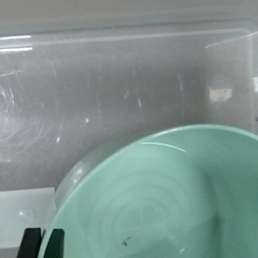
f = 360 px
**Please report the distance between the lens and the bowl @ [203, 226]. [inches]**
7.8 in

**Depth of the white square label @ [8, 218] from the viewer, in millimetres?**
220 mm

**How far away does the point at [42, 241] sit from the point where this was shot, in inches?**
5.5 in

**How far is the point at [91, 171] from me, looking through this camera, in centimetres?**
14.2 cm

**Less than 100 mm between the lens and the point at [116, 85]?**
no

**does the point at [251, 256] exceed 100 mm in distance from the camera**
yes

